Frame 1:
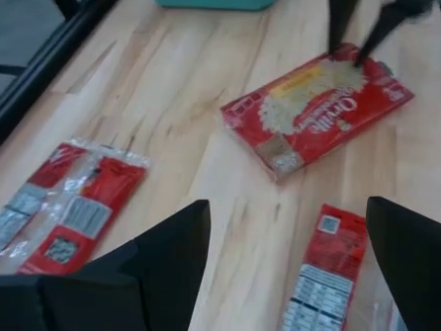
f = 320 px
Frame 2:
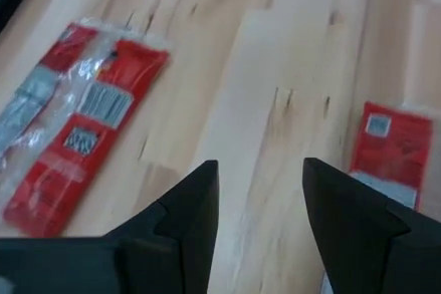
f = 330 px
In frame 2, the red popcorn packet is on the left.
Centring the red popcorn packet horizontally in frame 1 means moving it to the left.
